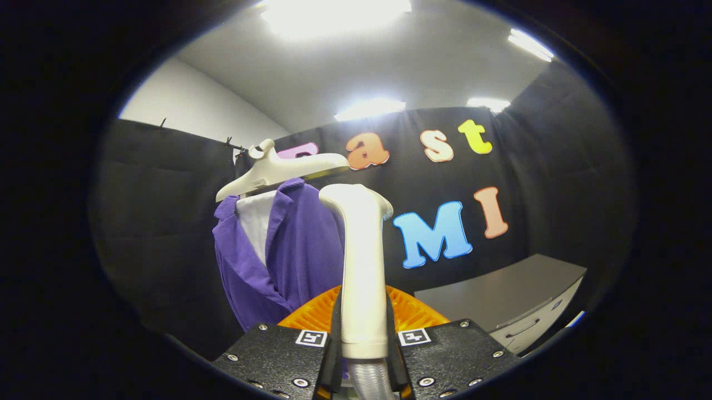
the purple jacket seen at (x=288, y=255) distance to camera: 0.299 m
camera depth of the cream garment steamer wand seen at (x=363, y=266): 0.125 m
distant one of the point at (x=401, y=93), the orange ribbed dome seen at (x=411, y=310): the point at (x=401, y=93)
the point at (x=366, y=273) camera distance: 0.121 m
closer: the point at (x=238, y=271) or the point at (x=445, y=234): the point at (x=238, y=271)
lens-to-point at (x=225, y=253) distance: 0.278 m
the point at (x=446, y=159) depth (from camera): 0.870 m
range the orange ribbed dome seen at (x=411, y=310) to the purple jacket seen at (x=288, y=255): 0.263 m
